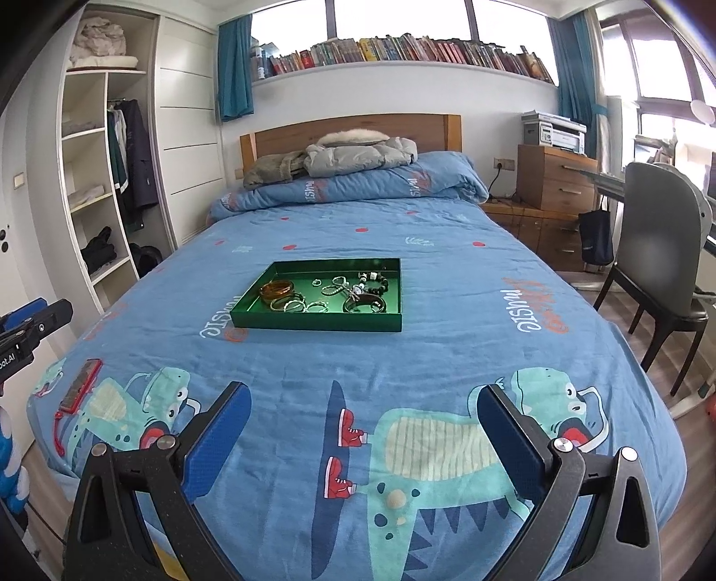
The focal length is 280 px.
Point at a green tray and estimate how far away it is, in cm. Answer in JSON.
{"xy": [249, 313], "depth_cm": 44.5}
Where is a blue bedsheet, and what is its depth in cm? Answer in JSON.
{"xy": [424, 501], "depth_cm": 21.1}
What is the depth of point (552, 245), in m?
1.52
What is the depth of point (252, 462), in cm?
25.5
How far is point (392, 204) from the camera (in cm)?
125.8
